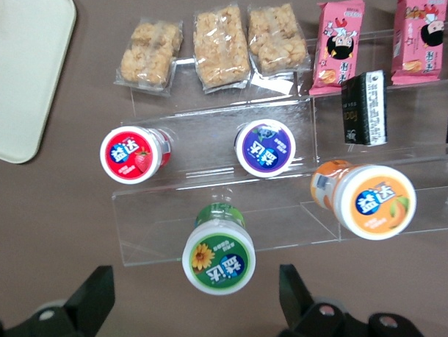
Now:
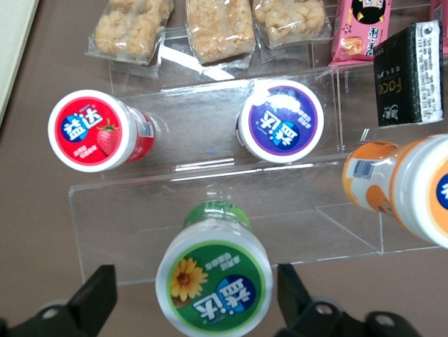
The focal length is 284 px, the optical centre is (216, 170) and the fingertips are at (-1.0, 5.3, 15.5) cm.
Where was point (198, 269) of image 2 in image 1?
[209, 250]
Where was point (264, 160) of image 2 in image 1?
[253, 175]
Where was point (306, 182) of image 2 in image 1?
[285, 189]
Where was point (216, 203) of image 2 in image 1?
[219, 205]
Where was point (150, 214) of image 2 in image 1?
[171, 212]
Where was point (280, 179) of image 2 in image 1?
[265, 187]
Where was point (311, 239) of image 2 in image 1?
[288, 230]
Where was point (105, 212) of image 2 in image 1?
[138, 211]
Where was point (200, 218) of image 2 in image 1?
[208, 218]
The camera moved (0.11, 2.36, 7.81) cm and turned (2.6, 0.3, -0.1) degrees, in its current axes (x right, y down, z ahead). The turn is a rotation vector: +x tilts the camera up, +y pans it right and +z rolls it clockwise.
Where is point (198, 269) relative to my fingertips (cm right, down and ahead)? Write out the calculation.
Same point in image 1: (209, 250)
Lens distortion: small
Corrected for the turn = (209, 250) rotated by (-2.6, -0.3, 0.1) degrees = (207, 264)
Shift in x = 207 - 198 = 9 px, too small to triangulate
Estimated depth ≈ 12.8 cm
Right of the camera = (x - centre x) × depth / focal length = (198 - 216) × 12.8 / 284 = -0.8 cm
Down from the camera = (y - centre y) × depth / focal length = (269 - 170) × 12.8 / 284 = 4.5 cm
From the fingertips = (right, down, depth) - fingertips = (-0.8, 4.5, 12.8) - (-1.0, 5.3, 15.5) = (0.2, -0.8, -2.7) cm
Is that point where the fingertips would close? maybe
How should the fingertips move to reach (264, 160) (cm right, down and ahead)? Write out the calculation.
Same point in image 1: (253, 175)
Lens distortion: small
Corrected for the turn = (253, 175) rotated by (-2.6, -0.3, 0.1) degrees = (252, 188)
Shift in y = 188 - 160 = 28 px
Pixels from centre = 188 - 170 = 18 px
Depth = (focal length × move down - pixels from centre × move ahead) / shift = (284 × 2.36 - 18 × 7.81) / 28 = (670.24 - 140.58) / 28 = 529.66 / 28 = 18.9 cm
Right of the camera = (x - centre x) × depth / focal length = (264 - 216) × 18.9 / 284 = 3.2 cm
Down from the camera = (y - centre y) × depth / focal length = (160 - 170) × 18.9 / 284 = -0.7 cm
From the fingertips = (right, down, depth) - fingertips = (3.2, -0.7, 18.9) - (-1.0, 5.3, 15.5) = (4.2, -6.0, 3.4) cm
Is that point where the fingertips would close? no
